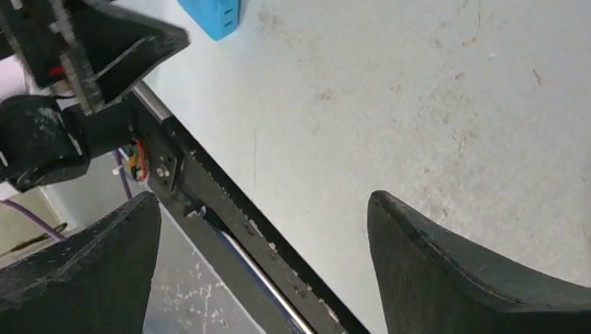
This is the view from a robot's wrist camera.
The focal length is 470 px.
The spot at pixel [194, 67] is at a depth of 41.0 cm.
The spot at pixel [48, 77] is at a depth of 27.2 cm.
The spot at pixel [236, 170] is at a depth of 43.1 cm.
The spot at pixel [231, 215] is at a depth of 46.5 cm.
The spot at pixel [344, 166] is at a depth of 33.3 cm.
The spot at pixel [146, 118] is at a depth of 49.8 cm.
